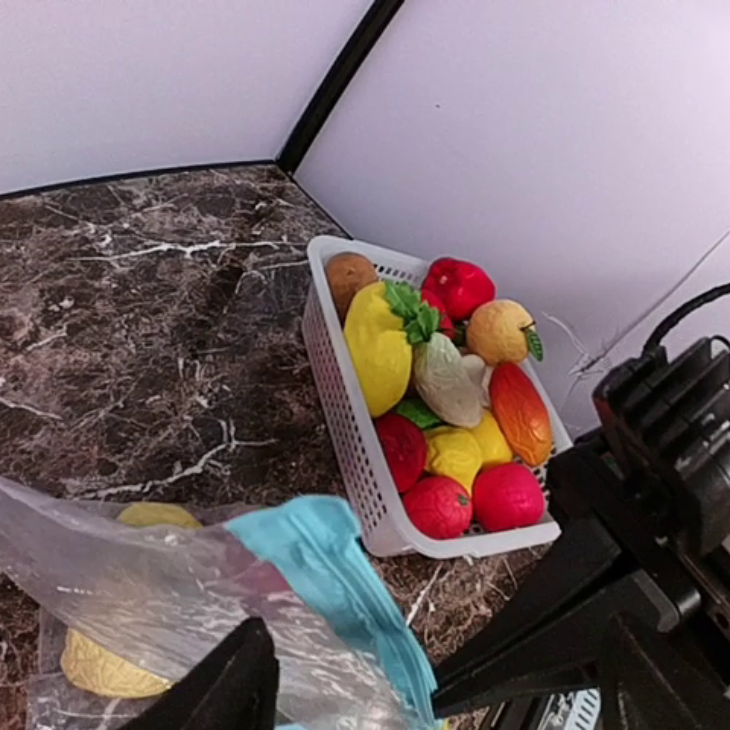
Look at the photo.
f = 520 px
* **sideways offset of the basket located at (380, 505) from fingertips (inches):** 1.5 left
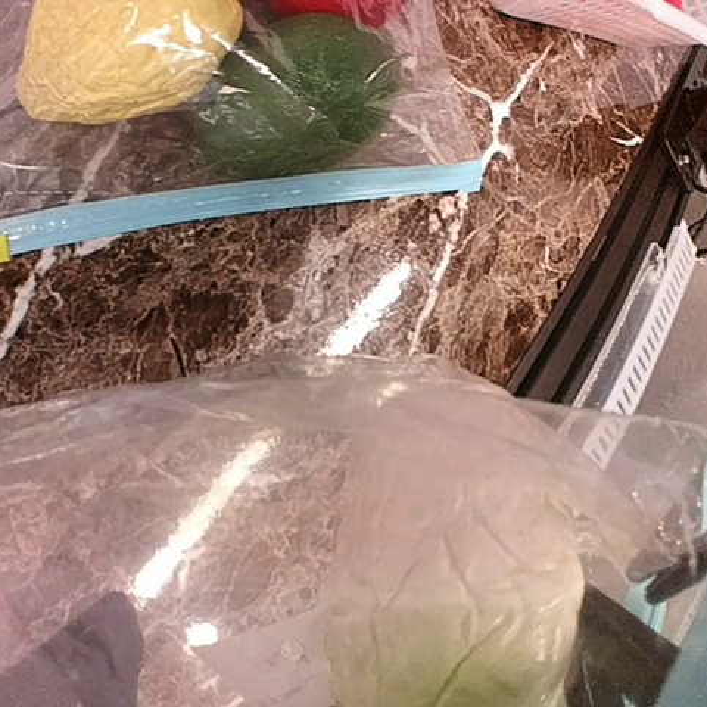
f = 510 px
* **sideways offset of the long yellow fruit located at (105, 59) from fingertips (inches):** 2.9 left
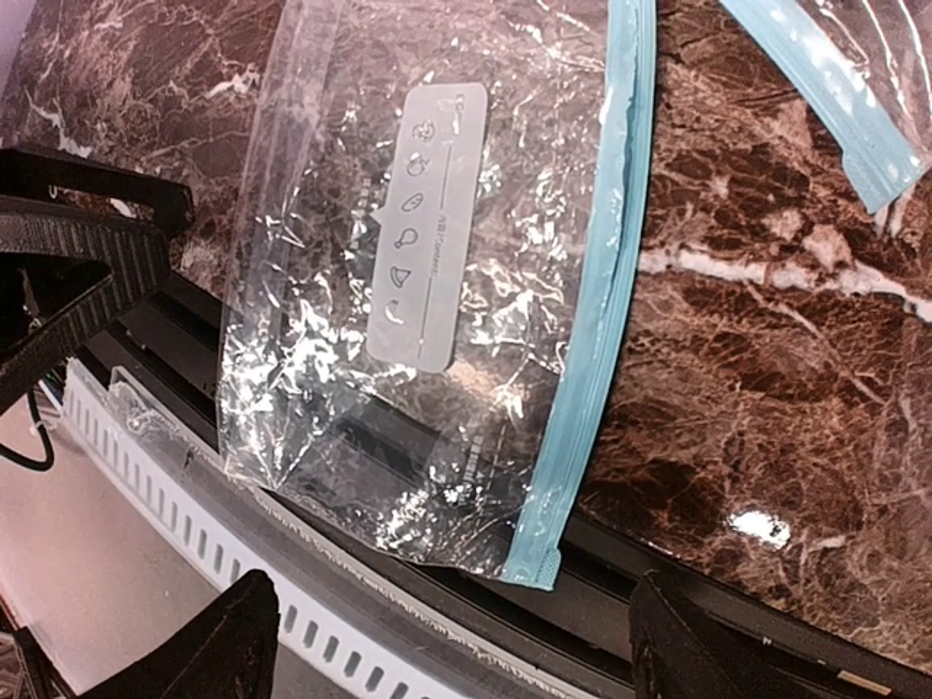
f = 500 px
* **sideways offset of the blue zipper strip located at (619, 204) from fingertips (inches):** 1.7 right
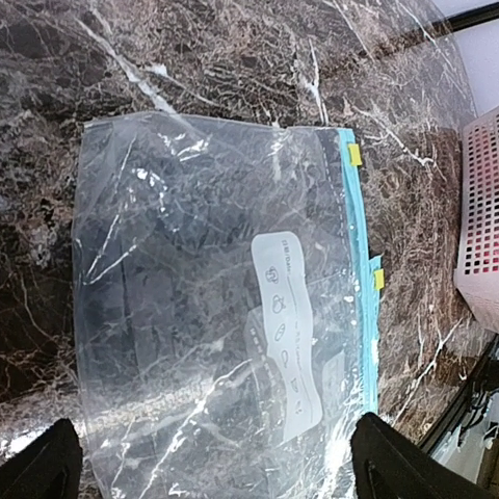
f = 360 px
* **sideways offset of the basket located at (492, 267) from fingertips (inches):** 12.9 right
